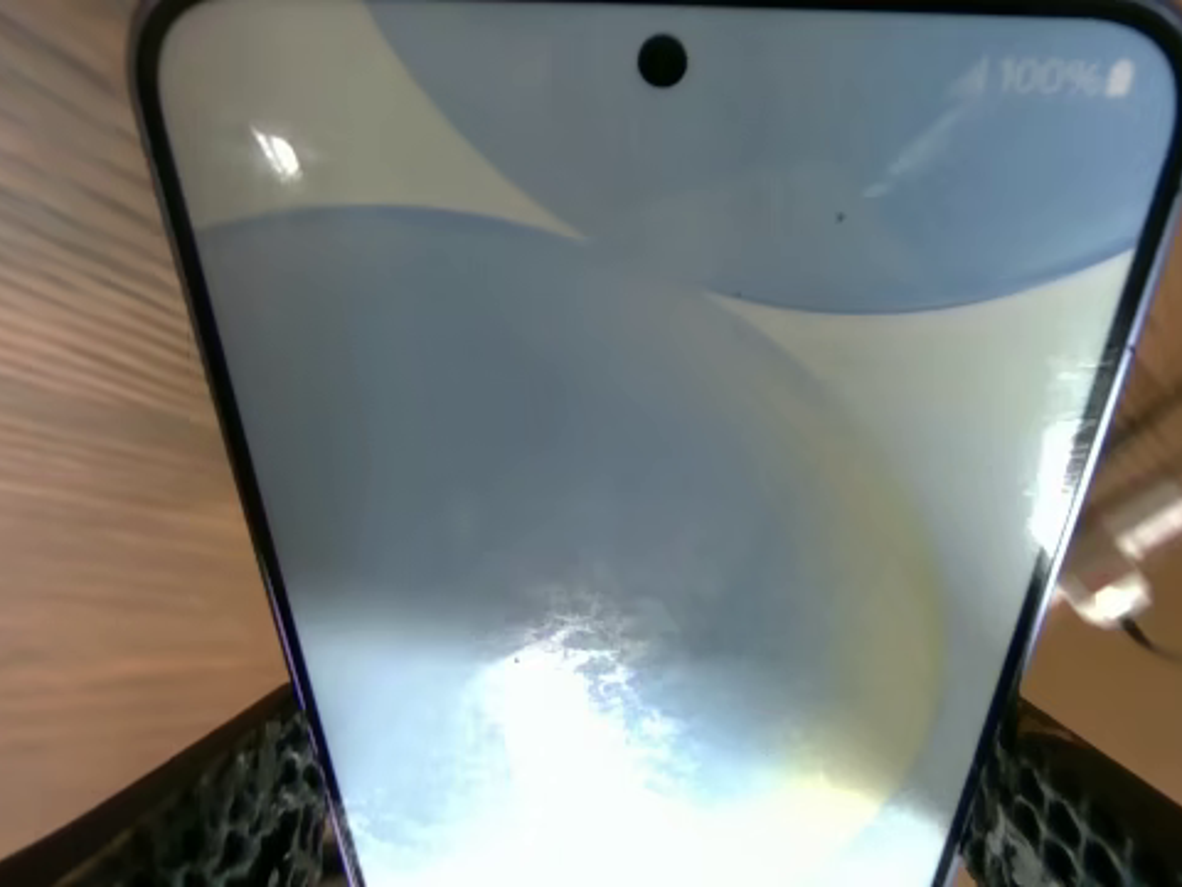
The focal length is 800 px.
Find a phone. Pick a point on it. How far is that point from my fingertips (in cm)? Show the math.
Where the fingertips would meet: at (656, 728), depth ≈ 9.5 cm
Phone: at (671, 279), depth ≈ 6.4 cm
Forward = object depth - fingertip depth = 6.4 - 9.5 = -3.1 cm
Right of the fingertips ≈ 0.1 cm
Down from the fingertips ≈ -4.7 cm
Total distance = √(forward² + right² + down²) = √((-3.1)² + 0.1² + (-4.7)²) = 5.6 cm
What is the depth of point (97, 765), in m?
0.261
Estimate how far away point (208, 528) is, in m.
0.187
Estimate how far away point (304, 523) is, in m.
0.071
